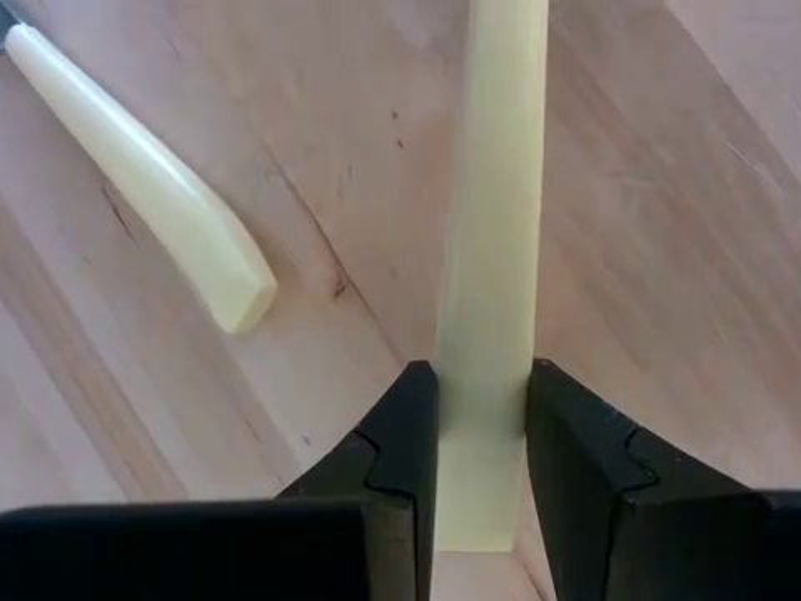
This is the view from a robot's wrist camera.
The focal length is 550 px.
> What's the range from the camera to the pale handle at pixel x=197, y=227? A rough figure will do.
14 cm
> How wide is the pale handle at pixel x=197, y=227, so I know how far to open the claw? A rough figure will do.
2 cm
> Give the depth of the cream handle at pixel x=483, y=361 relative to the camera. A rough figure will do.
10 cm
